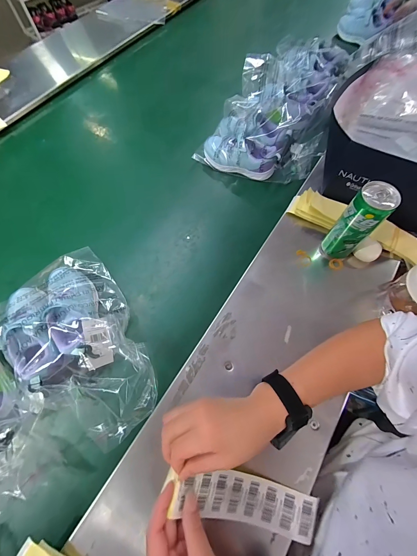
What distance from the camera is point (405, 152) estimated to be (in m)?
0.50

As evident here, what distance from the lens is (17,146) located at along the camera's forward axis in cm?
64.2

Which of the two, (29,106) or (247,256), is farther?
(29,106)

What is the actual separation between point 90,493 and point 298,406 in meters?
0.33

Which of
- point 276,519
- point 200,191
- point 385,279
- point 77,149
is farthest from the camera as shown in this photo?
point 77,149

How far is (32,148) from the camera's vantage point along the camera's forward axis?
64.6 cm

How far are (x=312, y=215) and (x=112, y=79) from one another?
0.76 m

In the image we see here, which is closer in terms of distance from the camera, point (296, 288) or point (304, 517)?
point (304, 517)

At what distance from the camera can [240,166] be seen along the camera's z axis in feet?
1.88

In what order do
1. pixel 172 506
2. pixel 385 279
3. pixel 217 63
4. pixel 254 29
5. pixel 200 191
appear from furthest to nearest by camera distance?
pixel 254 29 → pixel 217 63 → pixel 200 191 → pixel 385 279 → pixel 172 506

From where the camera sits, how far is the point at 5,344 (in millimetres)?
371

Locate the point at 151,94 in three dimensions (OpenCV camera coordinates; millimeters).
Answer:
(-177, -571, 754)

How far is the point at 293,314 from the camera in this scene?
44.9cm

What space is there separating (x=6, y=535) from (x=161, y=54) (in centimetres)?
123.9

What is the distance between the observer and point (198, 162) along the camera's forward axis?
0.62 m

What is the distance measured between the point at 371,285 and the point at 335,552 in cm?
39.6

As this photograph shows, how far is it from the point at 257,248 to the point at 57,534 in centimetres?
53.6

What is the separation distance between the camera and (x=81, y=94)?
0.72 m

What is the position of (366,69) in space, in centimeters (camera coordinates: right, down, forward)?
(33.3, -44.1, 51.3)

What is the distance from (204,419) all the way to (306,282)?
0.32m

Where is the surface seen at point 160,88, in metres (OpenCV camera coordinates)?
(-0.151, -0.599, 0.764)

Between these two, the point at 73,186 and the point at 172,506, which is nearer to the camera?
the point at 172,506

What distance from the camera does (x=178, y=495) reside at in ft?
0.91
